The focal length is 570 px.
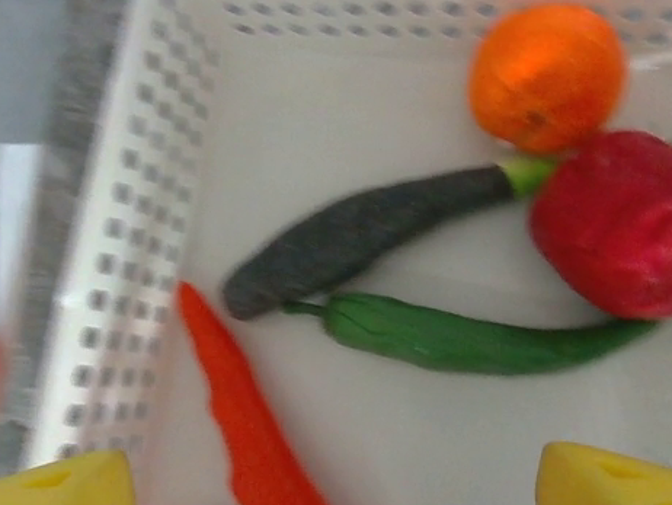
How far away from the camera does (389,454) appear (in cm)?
25.1

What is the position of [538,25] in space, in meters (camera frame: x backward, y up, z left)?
(-0.225, 0.090, -0.080)

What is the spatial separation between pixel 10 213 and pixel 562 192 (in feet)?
0.947

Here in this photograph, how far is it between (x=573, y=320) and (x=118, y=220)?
198 millimetres

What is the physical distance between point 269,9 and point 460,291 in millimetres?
160

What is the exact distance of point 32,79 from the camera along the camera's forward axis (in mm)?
336

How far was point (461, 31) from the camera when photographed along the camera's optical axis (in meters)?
0.265

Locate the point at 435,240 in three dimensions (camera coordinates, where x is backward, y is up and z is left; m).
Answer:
(-0.267, 0.005, -0.047)

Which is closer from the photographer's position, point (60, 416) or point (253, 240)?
point (60, 416)

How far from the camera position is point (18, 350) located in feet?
0.978

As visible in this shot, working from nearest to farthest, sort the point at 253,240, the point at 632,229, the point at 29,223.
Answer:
the point at 632,229
the point at 253,240
the point at 29,223

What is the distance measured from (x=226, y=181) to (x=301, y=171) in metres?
0.040

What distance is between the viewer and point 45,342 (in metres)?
0.296

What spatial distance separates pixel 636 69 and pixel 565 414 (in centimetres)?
16.1

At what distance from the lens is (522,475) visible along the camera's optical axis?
24.0 centimetres

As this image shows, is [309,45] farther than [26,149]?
No

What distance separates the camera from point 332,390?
26.1 centimetres

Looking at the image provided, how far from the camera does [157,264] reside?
260 millimetres

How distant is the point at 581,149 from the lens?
0.218 meters

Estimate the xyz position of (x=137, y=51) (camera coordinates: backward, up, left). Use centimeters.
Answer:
(-23.2, 8.2, 8.1)

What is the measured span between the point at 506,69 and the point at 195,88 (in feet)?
0.476

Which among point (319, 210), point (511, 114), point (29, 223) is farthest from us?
point (29, 223)

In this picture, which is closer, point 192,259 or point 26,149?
point 192,259
